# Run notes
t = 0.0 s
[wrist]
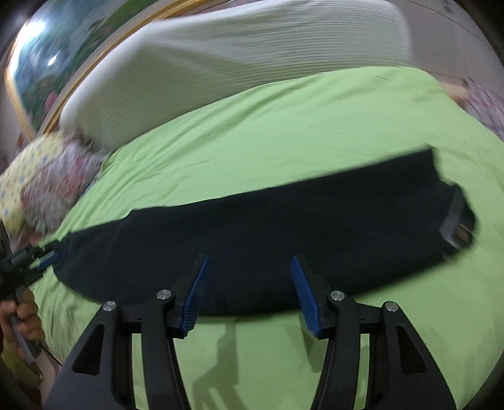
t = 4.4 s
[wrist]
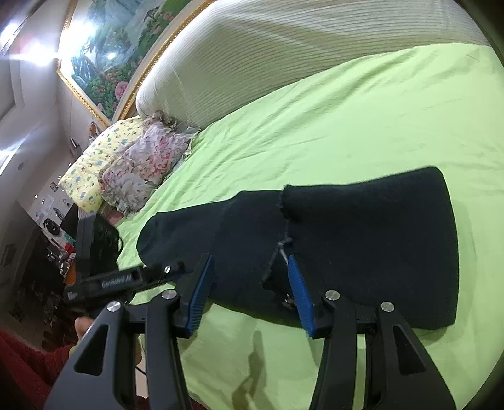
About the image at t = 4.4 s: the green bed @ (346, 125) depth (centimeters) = 26.1
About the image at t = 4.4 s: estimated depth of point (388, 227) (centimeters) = 12.4
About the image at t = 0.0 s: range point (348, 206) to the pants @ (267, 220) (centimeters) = 7.2
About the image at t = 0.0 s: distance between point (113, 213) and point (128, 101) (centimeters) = 41.9
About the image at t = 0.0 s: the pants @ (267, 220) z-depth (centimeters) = 17.1
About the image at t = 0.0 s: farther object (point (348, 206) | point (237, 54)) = point (237, 54)
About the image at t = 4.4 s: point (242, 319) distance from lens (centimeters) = 17.2
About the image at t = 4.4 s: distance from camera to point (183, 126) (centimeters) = 69.9
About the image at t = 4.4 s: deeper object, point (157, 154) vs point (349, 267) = point (157, 154)
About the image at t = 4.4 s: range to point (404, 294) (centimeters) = 9.1
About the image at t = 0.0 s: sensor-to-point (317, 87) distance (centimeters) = 34.1
